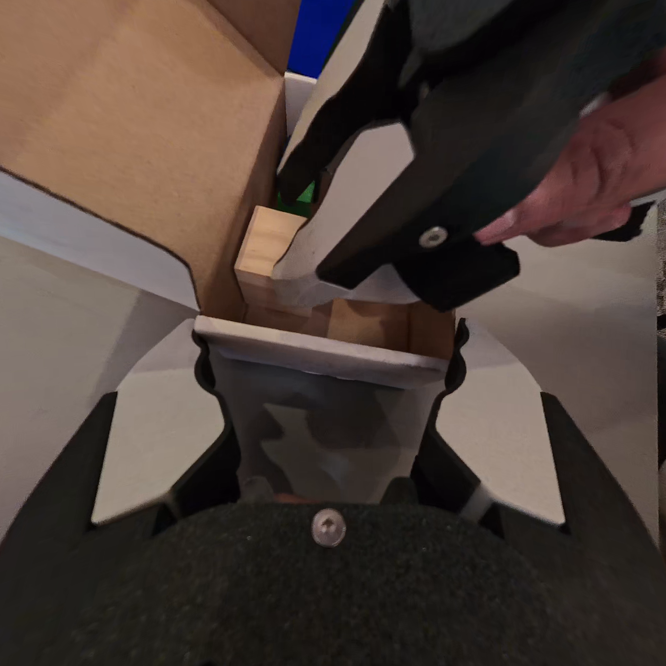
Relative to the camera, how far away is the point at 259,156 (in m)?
0.140

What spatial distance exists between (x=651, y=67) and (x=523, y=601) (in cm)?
11.4

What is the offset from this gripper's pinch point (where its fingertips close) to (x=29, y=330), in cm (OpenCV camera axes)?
(-15.8, 0.9, 0.4)

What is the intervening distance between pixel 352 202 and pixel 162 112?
92 mm

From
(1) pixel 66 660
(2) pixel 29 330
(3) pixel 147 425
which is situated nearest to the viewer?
(1) pixel 66 660

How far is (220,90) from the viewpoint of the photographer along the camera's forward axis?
0.126 meters

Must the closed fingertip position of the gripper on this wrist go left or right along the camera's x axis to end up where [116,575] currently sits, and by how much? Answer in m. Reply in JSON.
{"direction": "left", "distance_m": 0.032}

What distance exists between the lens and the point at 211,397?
0.259 feet

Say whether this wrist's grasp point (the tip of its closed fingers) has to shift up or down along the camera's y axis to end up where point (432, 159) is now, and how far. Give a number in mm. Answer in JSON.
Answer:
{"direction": "up", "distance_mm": 23}

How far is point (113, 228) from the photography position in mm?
72

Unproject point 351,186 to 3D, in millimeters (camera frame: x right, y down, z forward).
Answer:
(5, -40, 76)

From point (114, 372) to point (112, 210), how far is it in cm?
9.1

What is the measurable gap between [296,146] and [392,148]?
0.073 metres

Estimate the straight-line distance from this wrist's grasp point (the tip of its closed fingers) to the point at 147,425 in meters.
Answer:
0.092

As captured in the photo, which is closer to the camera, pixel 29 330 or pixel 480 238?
pixel 480 238

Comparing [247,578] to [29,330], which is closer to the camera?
[247,578]

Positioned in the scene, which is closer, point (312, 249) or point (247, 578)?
point (247, 578)

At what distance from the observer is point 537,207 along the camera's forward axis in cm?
6.7

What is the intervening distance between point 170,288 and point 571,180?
0.123 m

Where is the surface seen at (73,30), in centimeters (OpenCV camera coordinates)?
(-8.5, -9.9, 9.1)

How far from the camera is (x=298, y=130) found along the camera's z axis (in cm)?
12.1

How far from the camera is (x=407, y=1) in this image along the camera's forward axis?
73 millimetres

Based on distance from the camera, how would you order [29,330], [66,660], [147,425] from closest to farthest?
[66,660] < [147,425] < [29,330]

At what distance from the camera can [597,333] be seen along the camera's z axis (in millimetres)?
189

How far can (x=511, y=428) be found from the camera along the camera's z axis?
71 millimetres

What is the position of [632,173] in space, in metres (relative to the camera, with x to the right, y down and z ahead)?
(0.065, -0.035, 0.061)

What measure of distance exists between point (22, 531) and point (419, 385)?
134 millimetres
